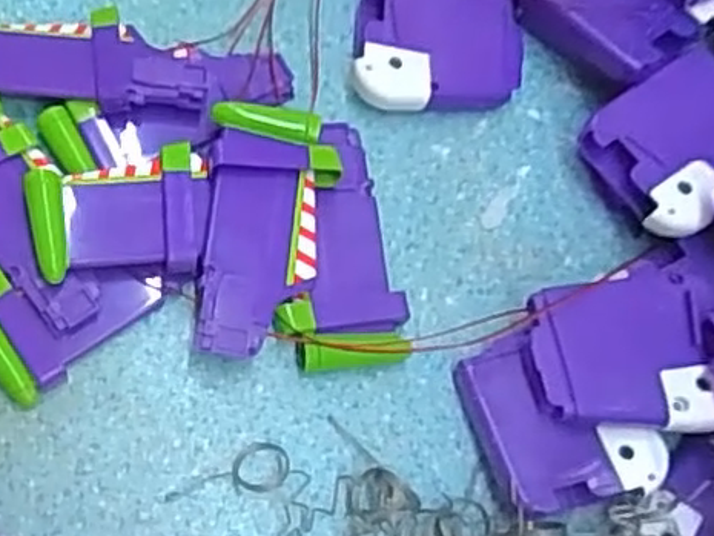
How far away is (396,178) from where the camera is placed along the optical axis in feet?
1.13

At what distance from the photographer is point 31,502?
0.27 meters

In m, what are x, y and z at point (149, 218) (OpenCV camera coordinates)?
(-0.070, -0.016, 0.297)

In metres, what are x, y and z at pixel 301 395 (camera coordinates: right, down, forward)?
(-0.020, 0.044, 0.307)

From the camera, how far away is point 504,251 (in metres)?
0.34

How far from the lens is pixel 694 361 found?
31.1 centimetres

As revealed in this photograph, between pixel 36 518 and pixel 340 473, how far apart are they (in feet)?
0.34

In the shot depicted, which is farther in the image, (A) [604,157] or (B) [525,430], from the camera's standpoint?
(A) [604,157]

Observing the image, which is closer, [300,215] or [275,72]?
[300,215]

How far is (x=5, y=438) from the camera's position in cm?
27.5

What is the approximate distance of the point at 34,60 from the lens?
31.1 centimetres

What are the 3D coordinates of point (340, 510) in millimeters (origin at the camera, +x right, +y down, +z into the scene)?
(-6, 81, 295)

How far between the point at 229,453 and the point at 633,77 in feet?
0.64

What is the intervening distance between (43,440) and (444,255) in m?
0.16

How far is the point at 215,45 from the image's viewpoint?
34.0 cm

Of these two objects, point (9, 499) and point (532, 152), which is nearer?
point (9, 499)

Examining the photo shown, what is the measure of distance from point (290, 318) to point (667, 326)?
121mm

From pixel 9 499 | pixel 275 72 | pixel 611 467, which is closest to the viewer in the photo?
pixel 9 499

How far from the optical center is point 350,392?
12.23 inches

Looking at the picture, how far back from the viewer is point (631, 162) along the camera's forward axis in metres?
0.34

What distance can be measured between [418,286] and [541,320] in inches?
1.73

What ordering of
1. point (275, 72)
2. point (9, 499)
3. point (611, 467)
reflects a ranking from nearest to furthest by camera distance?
point (9, 499) < point (611, 467) < point (275, 72)

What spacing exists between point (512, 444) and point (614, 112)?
12.3cm
